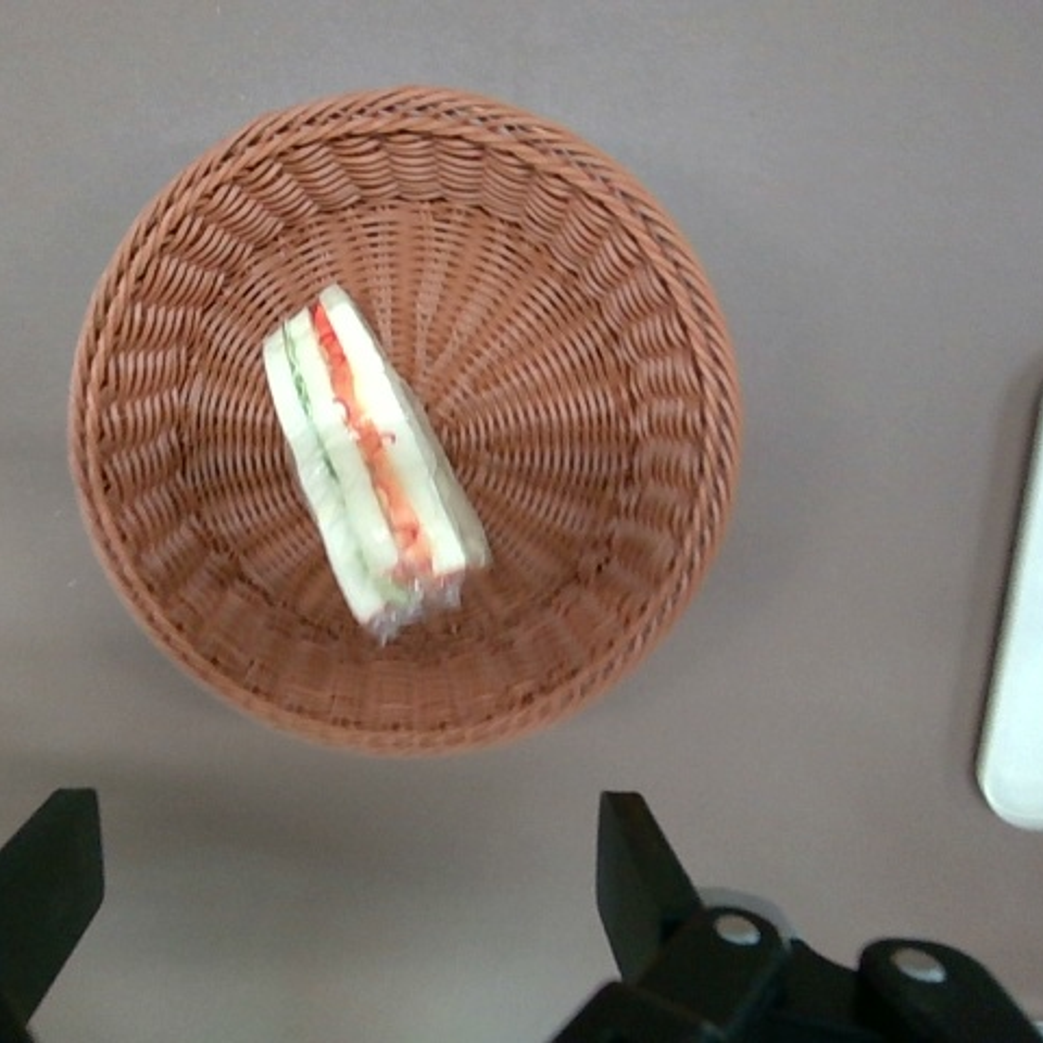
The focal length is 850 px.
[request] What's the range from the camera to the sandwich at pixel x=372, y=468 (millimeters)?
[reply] ~325 mm
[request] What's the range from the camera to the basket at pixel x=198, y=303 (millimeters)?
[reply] ~387 mm
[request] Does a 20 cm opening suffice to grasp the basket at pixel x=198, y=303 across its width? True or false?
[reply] false
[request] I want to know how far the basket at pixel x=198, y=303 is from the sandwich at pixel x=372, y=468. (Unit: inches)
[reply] ~5 in
